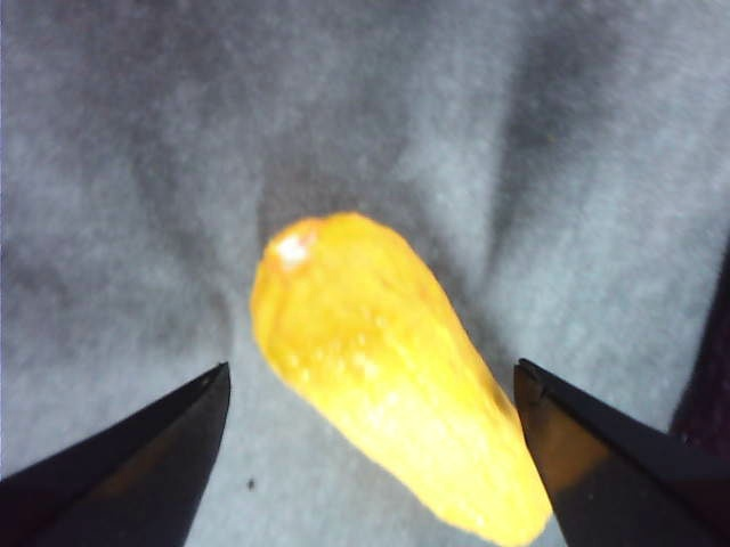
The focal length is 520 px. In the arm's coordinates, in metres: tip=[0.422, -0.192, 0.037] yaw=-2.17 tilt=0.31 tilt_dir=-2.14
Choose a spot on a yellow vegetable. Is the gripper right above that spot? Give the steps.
Yellow vegetable: pixel (388, 423)
Spot straight below the gripper: (373, 378)
Gap right in the picture ≈ -0.001 m
Gap up in the picture ≈ -0.003 m
Picture right, in the arm's axes = (cos(yaw), sin(yaw)) = (cos(-2.17), sin(-2.17)) = (-0.564, -0.826)
Picture up, in the arm's axes = (-sin(yaw), cos(yaw)) = (0.826, -0.564)
Move = gap right × picture right + gap up × picture up = -0.001 × (-0.564, -0.826) + (-0.003) × (0.826, -0.564) = (-0.002, 0.003) m
Goal = tip + move = (0.422, -0.192) + (-0.002, 0.003) = (0.420, -0.189) m
Distance to move = √((-0.002)² + 0.003²) = 0.004 m
Lined up (within 0.02 m)? 0.004 < 0.02, so yes
